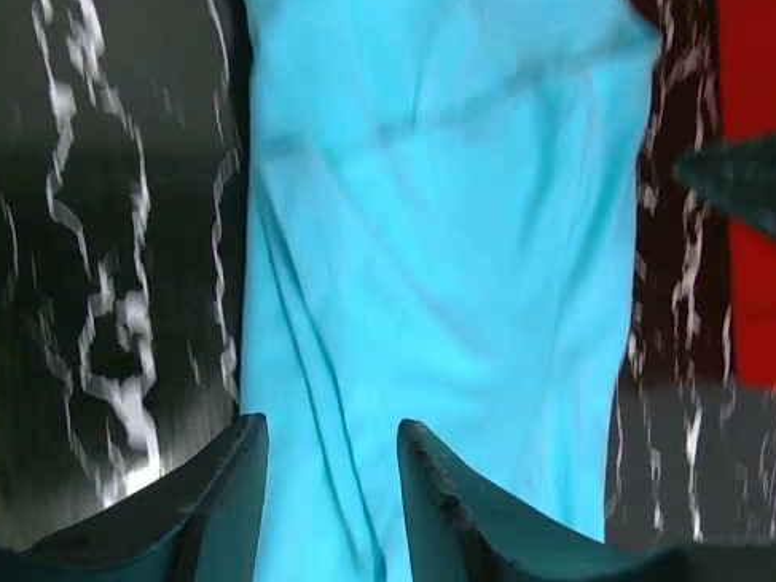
### What's the distance between the gripper's fingertips and the cloth near column 450, row 120?
[1] 362 mm
[2] 166 mm
2

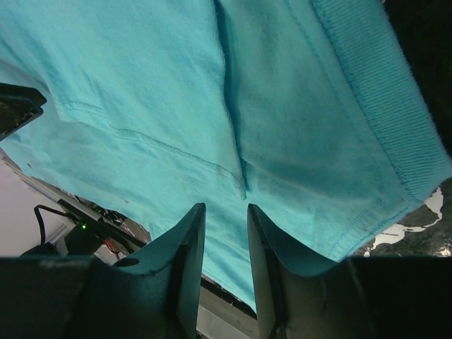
### What's the distance between the gripper's fingertips and the cloth near column 283, row 106?
[1] 42 mm
[2] 18 mm
[3] 64 mm
[4] 28 mm
3

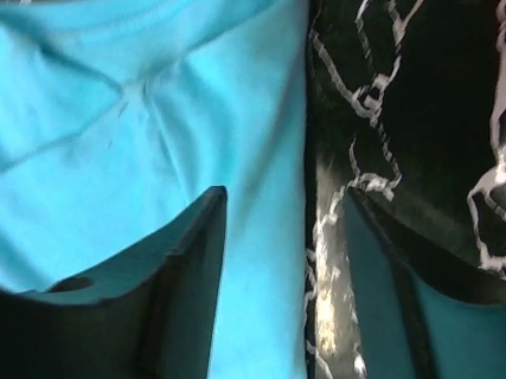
### What's the distance between the gripper's fingertips and the blue cloth near column 83, row 116?
[1] 214 mm
[2] 62 mm
[3] 33 mm
[4] 115 mm
4

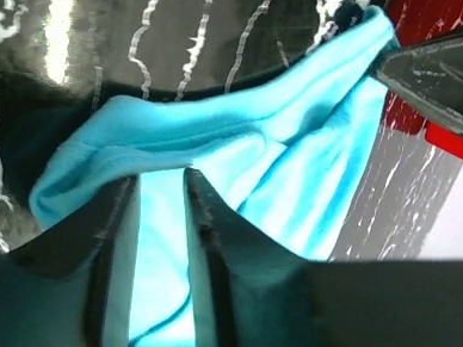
### What's the distance between the gripper's fingertips and the blue cloth near column 282, row 147?
[1] 83 mm
[2] 142 mm
[3] 29 mm
[4] 49 mm
1

